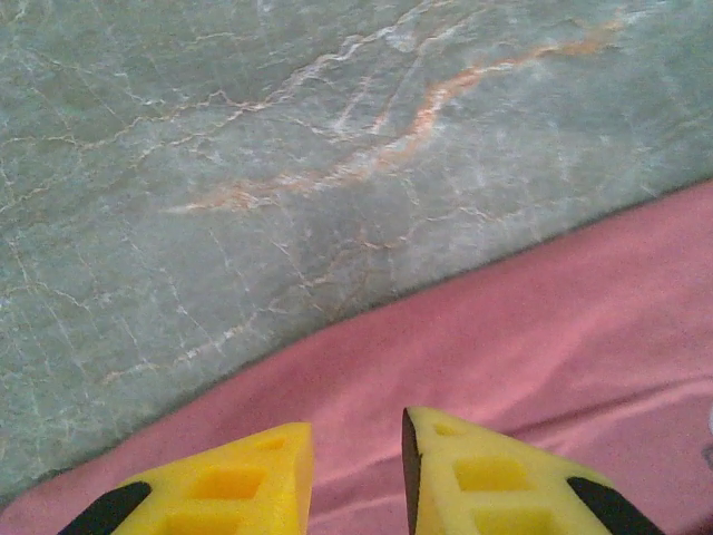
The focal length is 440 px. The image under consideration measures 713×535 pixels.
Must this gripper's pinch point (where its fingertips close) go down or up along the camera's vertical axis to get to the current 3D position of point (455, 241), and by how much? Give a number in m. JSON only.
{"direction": "up", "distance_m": 0.045}

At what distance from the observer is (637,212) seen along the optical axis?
0.163 m

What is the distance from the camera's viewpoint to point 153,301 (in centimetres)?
16.1

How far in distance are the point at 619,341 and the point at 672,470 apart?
5.9 cm

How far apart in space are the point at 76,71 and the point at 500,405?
19.6cm

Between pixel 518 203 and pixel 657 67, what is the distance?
70 millimetres

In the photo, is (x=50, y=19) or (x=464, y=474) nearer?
(x=464, y=474)

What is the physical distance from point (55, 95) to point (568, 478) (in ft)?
0.605

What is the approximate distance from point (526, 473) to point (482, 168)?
0.118 m

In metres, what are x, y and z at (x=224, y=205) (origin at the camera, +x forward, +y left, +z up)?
(0.158, 0.046, 0.023)

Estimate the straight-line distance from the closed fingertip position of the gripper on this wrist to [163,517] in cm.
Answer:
4.4

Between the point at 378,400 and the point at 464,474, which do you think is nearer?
the point at 464,474

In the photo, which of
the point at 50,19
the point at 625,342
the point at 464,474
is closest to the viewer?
the point at 464,474

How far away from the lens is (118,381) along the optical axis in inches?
6.46

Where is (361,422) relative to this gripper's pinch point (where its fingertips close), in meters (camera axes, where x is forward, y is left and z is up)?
(0.075, -0.003, -0.025)

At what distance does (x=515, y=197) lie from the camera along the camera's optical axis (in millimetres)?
161

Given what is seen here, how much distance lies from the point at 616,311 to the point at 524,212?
0.176 feet

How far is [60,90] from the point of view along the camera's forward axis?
5.94 inches

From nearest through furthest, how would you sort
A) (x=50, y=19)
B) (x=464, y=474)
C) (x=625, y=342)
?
(x=464, y=474), (x=50, y=19), (x=625, y=342)

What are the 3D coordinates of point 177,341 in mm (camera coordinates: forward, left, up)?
(163, 65, -27)

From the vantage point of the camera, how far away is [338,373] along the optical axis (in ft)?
0.534

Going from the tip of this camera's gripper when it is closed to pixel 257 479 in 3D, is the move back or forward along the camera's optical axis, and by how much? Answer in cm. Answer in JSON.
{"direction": "back", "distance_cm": 2.5}

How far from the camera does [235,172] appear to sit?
156 mm

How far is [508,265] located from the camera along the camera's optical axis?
0.164m

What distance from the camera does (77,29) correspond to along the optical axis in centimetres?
14.9

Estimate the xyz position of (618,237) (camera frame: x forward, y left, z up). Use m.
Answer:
(0.164, -0.101, 0.012)
